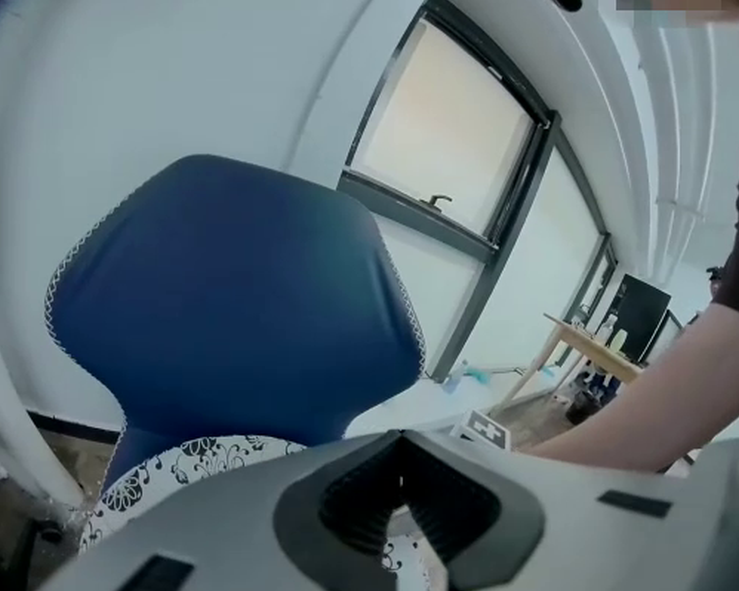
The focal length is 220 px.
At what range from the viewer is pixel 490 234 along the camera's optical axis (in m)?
1.040

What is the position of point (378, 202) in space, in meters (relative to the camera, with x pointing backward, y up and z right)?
(-0.759, 0.327, 0.027)

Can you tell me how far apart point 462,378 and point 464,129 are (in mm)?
1496

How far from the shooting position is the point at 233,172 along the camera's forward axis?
238 millimetres

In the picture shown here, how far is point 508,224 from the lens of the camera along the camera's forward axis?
988 millimetres

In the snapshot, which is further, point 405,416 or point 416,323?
point 405,416

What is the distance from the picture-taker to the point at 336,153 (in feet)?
1.300

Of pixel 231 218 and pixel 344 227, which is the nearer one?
pixel 231 218

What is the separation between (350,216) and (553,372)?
137.97 inches

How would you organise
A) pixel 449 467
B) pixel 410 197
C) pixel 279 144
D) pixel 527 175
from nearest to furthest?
pixel 449 467, pixel 279 144, pixel 410 197, pixel 527 175

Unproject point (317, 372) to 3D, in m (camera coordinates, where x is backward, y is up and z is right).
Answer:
(-0.255, -0.091, -0.063)

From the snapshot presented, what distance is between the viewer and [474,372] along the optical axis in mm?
1507

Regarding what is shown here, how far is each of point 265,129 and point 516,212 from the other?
3.634 ft

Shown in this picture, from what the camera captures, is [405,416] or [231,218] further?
[405,416]

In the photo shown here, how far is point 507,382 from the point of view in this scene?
1.602 meters

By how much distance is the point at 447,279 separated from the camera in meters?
1.057

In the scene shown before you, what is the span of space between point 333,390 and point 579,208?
2.142 meters

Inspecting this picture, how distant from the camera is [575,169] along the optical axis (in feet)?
3.475

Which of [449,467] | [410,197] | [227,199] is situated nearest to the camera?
[449,467]

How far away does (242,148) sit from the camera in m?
0.347

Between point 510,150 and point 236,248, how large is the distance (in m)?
1.287

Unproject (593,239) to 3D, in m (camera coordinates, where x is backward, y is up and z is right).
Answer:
(-1.552, 0.622, 2.150)

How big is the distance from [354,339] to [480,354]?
4.924ft
